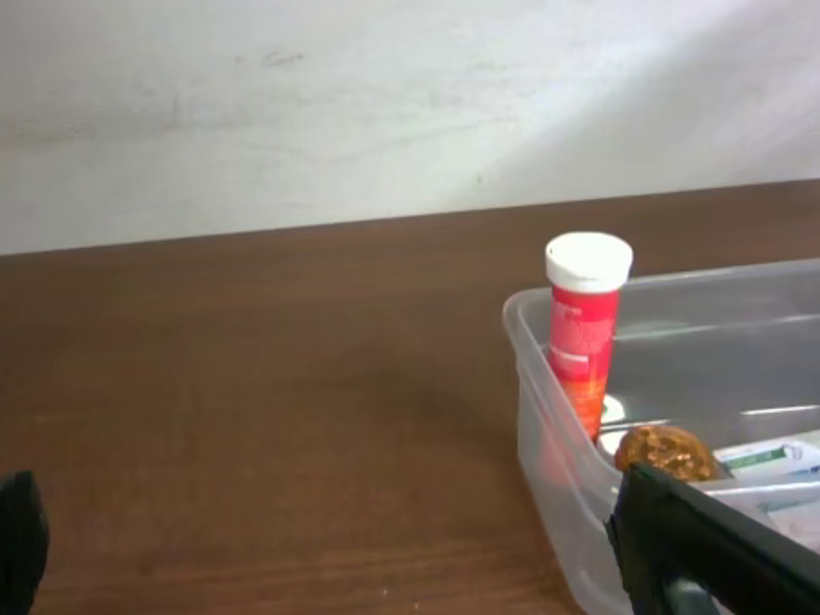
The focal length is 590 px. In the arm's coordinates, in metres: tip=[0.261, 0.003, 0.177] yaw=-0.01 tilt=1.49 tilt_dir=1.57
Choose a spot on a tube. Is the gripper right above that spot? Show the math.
Tube: pixel (587, 328)
Going straight down, the gripper lands: below the picture
Gap right in the picture: about 0.104 m
Gap up in the picture: about 0.146 m
Picture right, in the arm's axes = (cos(yaw), sin(yaw)) = (cos(-0.01), sin(-0.01)) = (1.000, -0.010)
Picture up, in the arm's axes = (-sin(yaw), cos(yaw)) = (0.010, 1.000)
Move = gap right * picture right + gap up * picture up = 0.104 * (1.000, -0.010) + 0.146 * (0.010, 1.000) = (0.105, 0.145) m
Goal = tip + move = (0.261, 0.003) + (0.105, 0.145) = (0.366, 0.148) m
Length of the move = sqrt(0.105^2 + 0.145^2) = 0.179 m
Lined up (within 0.02 m)? 0.179 >= 0.02, so no
